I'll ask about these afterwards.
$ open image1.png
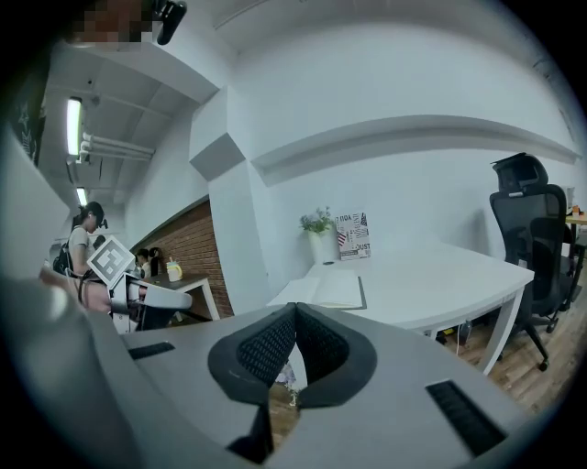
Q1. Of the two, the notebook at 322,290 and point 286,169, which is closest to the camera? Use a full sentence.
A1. Checking the notebook at 322,290 against point 286,169, the one with less depth is the notebook at 322,290.

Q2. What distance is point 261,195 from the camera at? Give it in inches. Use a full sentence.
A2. In this image, the depth of point 261,195 is roughly 35.0 in.

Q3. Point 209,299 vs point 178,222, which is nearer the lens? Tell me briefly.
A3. Depth-wise, of point 209,299 and point 178,222, the nearer is point 209,299.

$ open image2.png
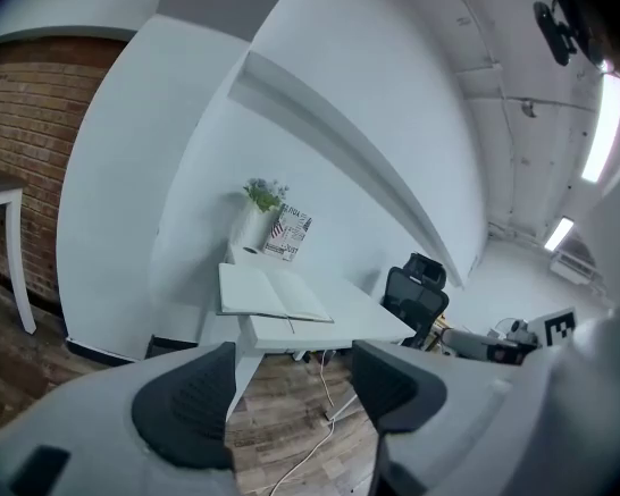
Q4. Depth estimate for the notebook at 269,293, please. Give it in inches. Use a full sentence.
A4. The distance between the lens and the notebook at 269,293 is 16.5 in.

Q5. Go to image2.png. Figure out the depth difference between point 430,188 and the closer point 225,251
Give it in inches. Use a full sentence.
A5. The front-to-back separation from point 225,251 back to point 430,188 is 16.6 in.

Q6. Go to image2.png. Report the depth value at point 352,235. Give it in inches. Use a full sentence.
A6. From the look of it, point 352,235 is 43.8 in from the camera.

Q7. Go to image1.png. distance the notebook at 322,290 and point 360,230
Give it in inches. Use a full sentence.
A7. distance from the notebook at 322,290 to point 360,230 is roughly 17.6 in

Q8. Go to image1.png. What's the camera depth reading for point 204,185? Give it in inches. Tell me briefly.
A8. The camera sees point 204,185 at a depth of 40.5 in.

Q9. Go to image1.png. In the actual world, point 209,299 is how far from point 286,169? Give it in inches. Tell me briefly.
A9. As the crow flies, point 209,299 to point 286,169 is 49.8 in.

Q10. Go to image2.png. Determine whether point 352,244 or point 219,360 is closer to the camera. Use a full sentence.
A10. In the depth comparison of point 352,244 and point 219,360, the closer one is point 219,360.

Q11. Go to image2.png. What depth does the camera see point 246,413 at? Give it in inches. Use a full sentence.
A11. The estimated depth of point 246,413 from the camera is 24.3 in.

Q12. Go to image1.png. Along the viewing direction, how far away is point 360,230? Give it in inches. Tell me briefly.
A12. In camera coordinates, point 360,230 has a depth of 28.5 in.

